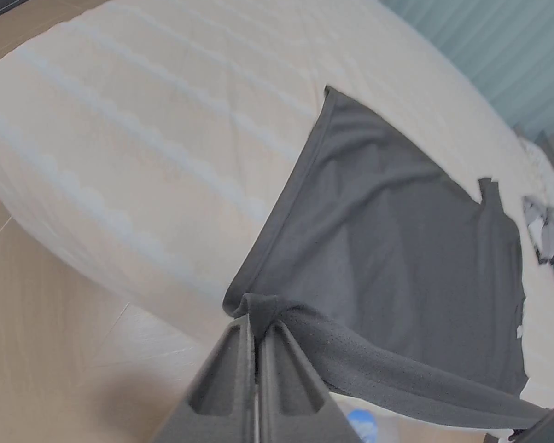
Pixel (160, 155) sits one hundred eighty-seven millimetres from the camera.
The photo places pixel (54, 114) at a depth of one hundred fifty-three millimetres.
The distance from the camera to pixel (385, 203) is two hundred seventy-four millimetres.
